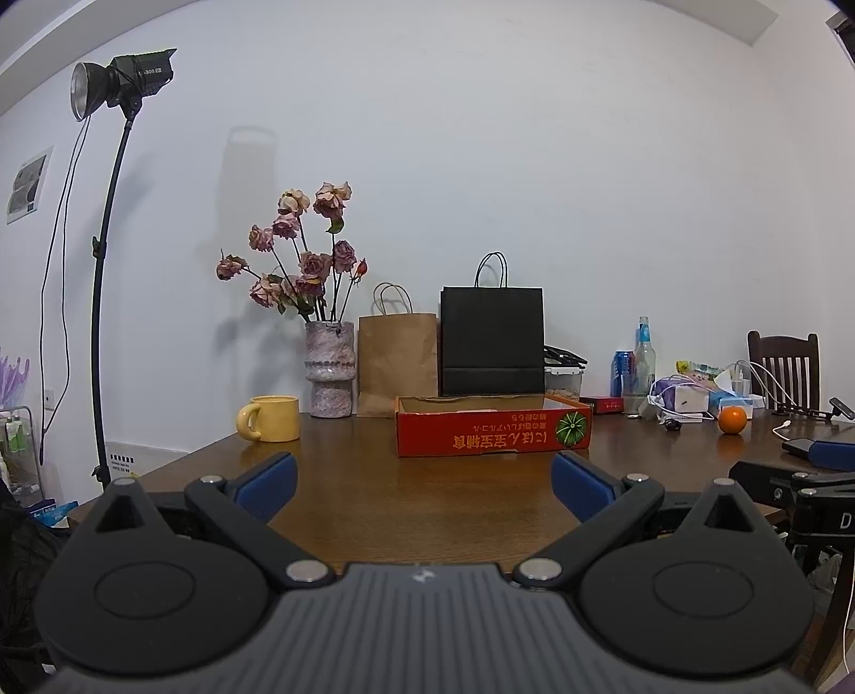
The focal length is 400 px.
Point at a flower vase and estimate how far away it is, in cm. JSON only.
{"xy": [331, 357], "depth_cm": 94.6}
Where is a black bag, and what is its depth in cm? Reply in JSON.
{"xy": [491, 329], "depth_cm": 95.6}
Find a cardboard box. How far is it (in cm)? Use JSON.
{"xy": [473, 425], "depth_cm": 60.6}
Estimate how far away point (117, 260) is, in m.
1.070
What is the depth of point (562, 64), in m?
1.058
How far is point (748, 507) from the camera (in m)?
0.067
